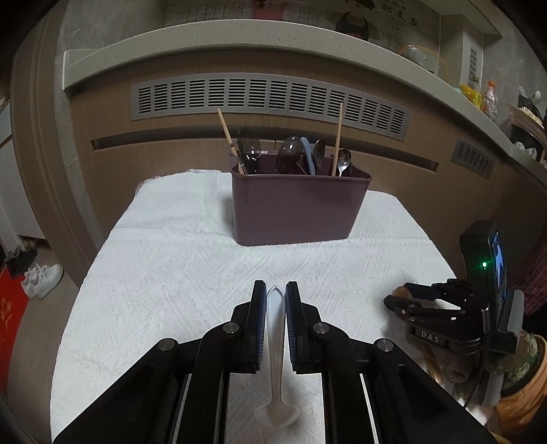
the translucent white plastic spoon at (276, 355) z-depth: 11.1 centimetres
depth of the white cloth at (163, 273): 22.9 centimetres
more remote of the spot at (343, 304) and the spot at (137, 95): The spot at (137, 95)
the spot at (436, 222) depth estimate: 53.9 centimetres
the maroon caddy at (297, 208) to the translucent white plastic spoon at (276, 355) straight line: 18.1 centimetres
